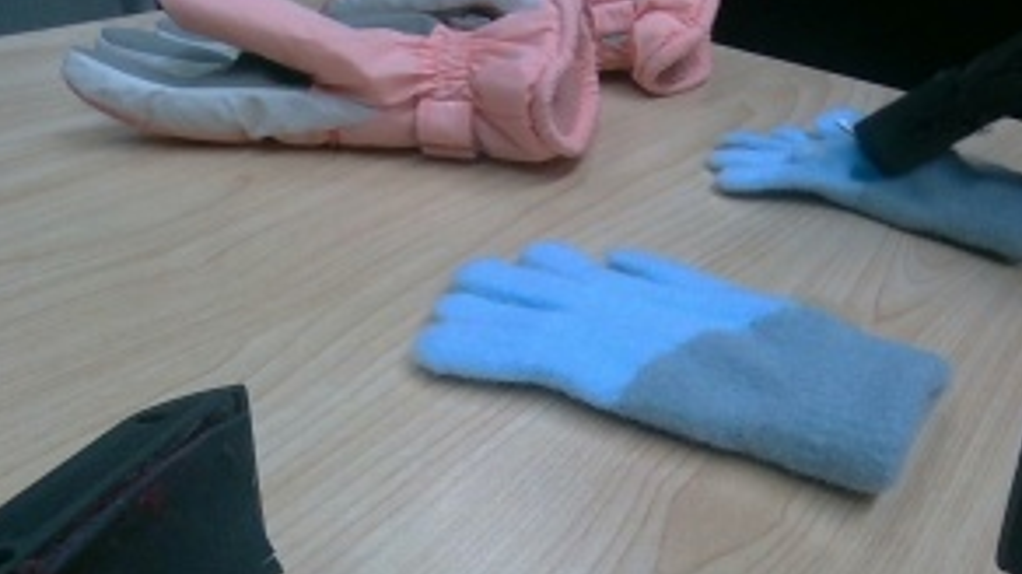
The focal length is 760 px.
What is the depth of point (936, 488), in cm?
18.2
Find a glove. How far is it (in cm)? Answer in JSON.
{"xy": [691, 355], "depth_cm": 19.8}
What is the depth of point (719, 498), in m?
0.175
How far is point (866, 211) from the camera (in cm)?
29.3
